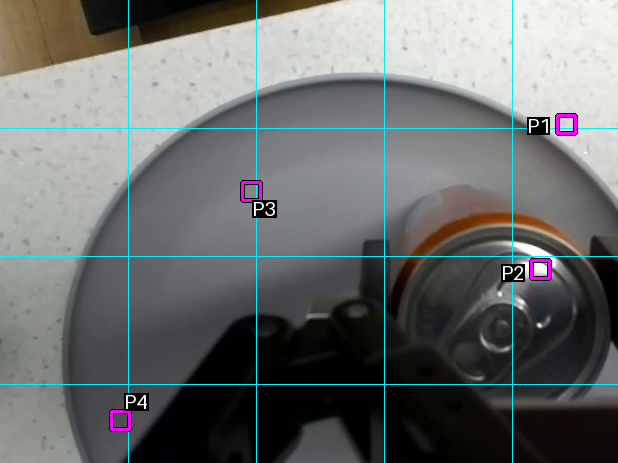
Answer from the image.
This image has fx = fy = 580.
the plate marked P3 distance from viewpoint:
26 cm
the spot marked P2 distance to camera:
15 cm
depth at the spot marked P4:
29 cm
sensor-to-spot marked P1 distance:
24 cm
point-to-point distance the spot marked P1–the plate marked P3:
14 cm
